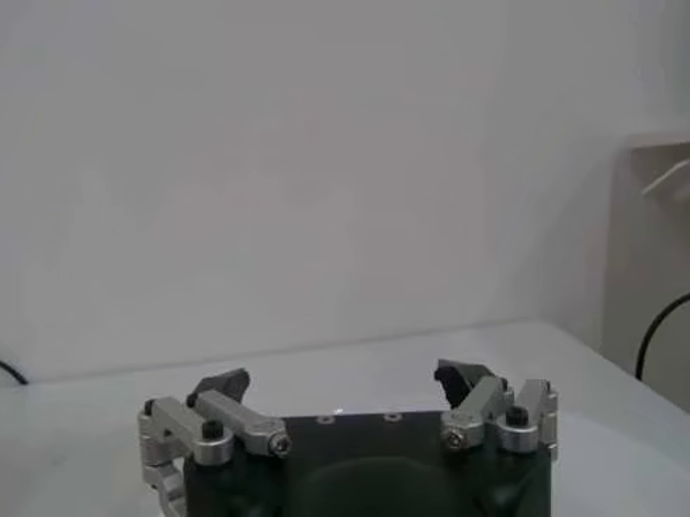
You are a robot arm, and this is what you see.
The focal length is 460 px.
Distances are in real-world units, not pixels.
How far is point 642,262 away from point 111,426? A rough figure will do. Point 111,426 lies at a distance from point 642,262 of about 669 mm.
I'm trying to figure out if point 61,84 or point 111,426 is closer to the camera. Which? The nearer to the camera, of point 61,84 and point 111,426, is point 111,426.
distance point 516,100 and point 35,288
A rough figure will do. Straight-line distance, point 516,100 to point 35,288: 669 mm.
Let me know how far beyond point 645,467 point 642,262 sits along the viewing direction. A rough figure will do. How much farther point 642,262 is than point 645,467 from the camera: 322 mm.
